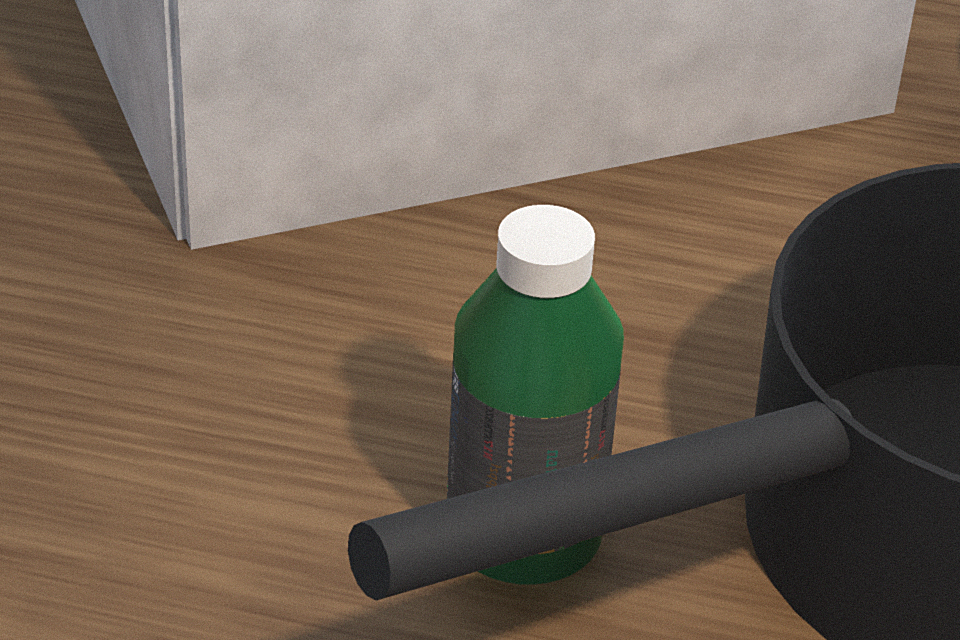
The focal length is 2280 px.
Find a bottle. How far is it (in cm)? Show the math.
Position in the image: (534, 372)
Edges: (454, 349), (621, 357)
Apparent size = √((621 − 454)² + (357 − 349)²) = 167 px
Actual size ≈ 5.3 cm
Distance = focal length × actual size ÷ apparent size = 2280 × 5.3 ÷ 167 = 72.4 cm
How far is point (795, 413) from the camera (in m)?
0.698
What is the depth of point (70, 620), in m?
0.750
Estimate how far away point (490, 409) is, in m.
0.724
